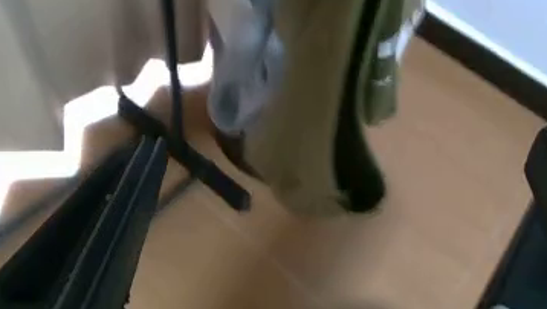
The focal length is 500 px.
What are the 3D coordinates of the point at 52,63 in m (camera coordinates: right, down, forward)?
(-0.413, -0.171, 0.980)

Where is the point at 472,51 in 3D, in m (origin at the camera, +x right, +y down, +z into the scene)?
(0.560, -0.288, 1.362)

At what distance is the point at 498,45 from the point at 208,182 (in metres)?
0.883

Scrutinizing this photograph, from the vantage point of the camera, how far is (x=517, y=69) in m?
1.312

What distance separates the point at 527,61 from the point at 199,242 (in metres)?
0.989

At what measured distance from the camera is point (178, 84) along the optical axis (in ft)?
3.170

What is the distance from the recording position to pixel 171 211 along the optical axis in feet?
3.411

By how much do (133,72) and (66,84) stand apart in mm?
167

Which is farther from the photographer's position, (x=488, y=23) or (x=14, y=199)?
(x=488, y=23)

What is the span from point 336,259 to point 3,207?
66.3 cm

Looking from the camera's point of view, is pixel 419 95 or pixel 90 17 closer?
pixel 90 17

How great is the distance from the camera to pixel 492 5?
1.297m

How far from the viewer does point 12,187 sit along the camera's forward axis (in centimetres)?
103.1

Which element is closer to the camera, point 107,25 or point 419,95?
point 107,25

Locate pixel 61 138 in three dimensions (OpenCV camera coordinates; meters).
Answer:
(-0.438, -0.033, 1.078)

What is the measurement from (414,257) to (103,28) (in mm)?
784

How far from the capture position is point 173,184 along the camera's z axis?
1072 millimetres

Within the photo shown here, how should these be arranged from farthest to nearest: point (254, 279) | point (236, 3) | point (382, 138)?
point (382, 138)
point (254, 279)
point (236, 3)

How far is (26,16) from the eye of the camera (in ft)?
2.845

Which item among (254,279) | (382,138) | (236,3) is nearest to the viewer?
(236,3)

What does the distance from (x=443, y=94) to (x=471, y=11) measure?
242 millimetres

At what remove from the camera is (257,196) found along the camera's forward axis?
1076mm

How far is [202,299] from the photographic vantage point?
926 mm
